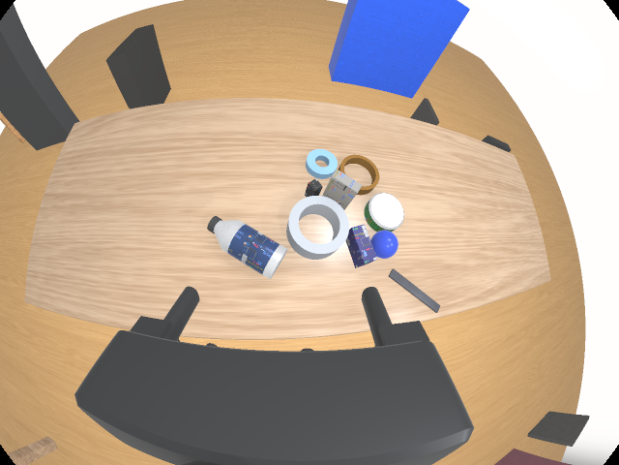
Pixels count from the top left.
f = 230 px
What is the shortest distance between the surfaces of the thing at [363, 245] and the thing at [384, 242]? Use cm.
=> 0.8
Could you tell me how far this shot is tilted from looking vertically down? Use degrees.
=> 21
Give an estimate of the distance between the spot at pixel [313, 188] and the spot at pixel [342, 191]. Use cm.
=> 6.0
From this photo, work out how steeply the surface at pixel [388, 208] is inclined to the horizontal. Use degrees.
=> 0
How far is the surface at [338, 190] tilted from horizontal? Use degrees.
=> 90
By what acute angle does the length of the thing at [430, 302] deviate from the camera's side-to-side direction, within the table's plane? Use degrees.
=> 35
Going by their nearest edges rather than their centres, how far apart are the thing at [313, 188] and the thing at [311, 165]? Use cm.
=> 3.5
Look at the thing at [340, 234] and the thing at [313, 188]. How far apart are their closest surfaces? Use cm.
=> 0.8
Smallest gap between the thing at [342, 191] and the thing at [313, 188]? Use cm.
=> 0.7
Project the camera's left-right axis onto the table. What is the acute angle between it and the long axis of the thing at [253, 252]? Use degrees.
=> 29
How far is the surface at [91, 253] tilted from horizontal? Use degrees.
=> 0
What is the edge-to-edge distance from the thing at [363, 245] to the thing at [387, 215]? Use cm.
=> 3.2
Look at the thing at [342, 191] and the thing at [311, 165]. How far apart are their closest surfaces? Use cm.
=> 4.3
